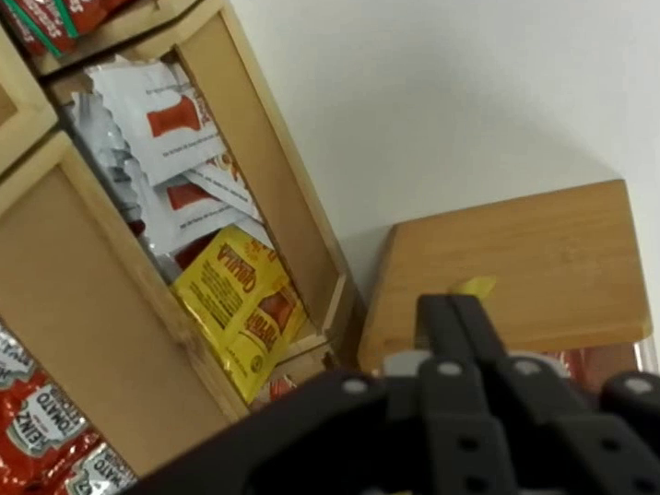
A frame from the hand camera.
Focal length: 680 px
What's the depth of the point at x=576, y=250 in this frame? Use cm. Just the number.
28.4
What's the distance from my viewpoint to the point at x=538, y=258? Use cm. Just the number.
28.9
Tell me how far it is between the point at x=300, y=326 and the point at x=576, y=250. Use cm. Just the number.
12.8
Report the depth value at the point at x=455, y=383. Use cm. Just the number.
12.1
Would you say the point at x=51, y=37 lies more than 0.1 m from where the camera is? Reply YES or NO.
YES
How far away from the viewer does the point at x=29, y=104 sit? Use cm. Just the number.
19.6
